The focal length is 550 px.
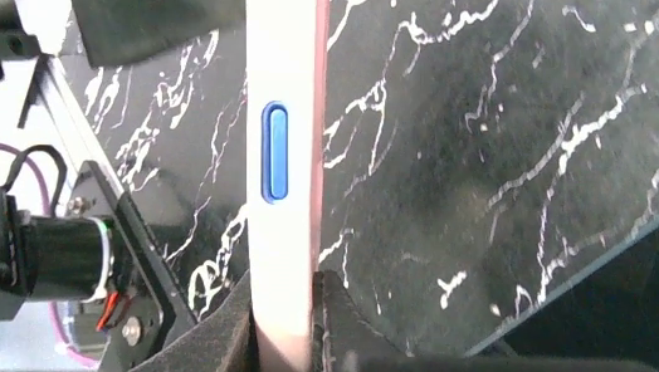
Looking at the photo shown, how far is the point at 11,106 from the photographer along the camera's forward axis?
60.3 centimetres

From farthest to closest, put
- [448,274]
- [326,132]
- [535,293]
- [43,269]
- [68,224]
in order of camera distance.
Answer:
1. [68,224]
2. [43,269]
3. [326,132]
4. [448,274]
5. [535,293]

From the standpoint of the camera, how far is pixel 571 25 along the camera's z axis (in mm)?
183

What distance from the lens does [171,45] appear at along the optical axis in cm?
18.4

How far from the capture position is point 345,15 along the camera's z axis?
0.262 metres

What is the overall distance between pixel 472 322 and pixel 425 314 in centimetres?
2.0

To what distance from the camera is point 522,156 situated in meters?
0.190

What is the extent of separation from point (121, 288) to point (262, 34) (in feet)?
1.139

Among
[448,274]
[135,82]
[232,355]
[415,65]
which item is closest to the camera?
[232,355]

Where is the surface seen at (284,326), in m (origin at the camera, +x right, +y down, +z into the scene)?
(-0.009, 0.028, 0.107)

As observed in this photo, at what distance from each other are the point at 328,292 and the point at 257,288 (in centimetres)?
2.0

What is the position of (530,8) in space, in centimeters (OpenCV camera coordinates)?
(7.0, -6.2, 19.5)

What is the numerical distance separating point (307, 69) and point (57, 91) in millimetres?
544

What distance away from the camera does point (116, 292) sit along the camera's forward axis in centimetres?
39.1

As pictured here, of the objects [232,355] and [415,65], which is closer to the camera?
[232,355]

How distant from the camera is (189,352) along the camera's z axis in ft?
0.281

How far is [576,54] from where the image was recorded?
181 millimetres

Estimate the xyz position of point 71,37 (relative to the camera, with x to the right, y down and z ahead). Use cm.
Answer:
(-25.7, -14.8, 54.3)

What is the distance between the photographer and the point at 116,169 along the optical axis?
17.04 inches

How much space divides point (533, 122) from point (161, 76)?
282 millimetres

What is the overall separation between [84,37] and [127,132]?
23.6cm

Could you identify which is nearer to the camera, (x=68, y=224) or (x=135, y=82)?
(x=68, y=224)

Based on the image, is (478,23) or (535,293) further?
(478,23)
